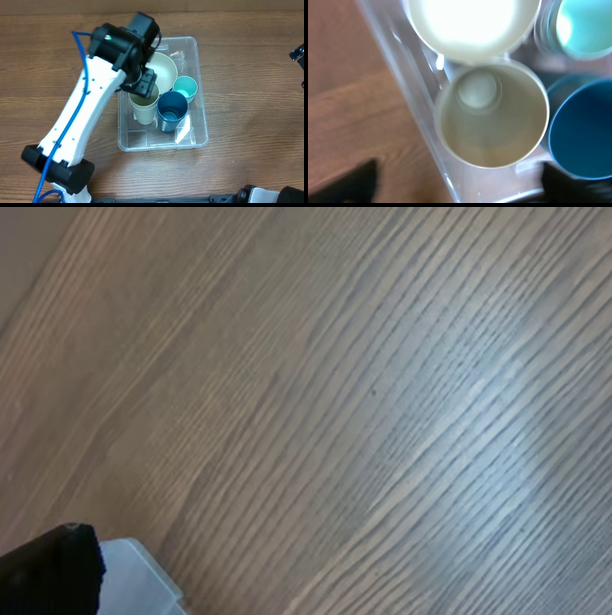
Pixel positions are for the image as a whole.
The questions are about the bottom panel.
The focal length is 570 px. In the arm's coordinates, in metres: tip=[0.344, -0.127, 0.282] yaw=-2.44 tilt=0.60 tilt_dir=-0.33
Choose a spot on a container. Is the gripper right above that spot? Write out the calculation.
Container: at (148, 607)
Spot straight below the gripper: (515, 437)
Offset right in the image ≈ -0.282 m
Offset up in the image ≈ -0.141 m
Image right, in the arm's axes = (cos(yaw), sin(yaw)) = (cos(-2.44), sin(-2.44)) = (-0.764, -0.645)
Image up, in the arm's axes = (-sin(yaw), cos(yaw)) = (0.645, -0.764)
Move = offset right × image right + offset up × image up = -0.282 × (-0.764, -0.645) + (-0.141) × (0.645, -0.764) = (0.125, 0.290) m
Goal = tip + move = (0.344, -0.127) + (0.125, 0.290) = (0.469, 0.163) m
Distance to move = √(0.125² + 0.290²) = 0.316 m
Lined up (within 0.02 m)? 0.316 ≥ 0.02, so no
